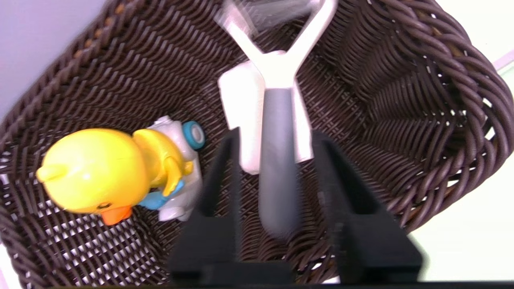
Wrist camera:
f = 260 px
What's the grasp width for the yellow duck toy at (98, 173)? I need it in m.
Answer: Approximately 0.057 m.
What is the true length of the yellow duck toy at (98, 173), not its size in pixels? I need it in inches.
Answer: I'd say 3.5 in.
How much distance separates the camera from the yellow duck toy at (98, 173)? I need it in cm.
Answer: The depth is 13.9 cm.
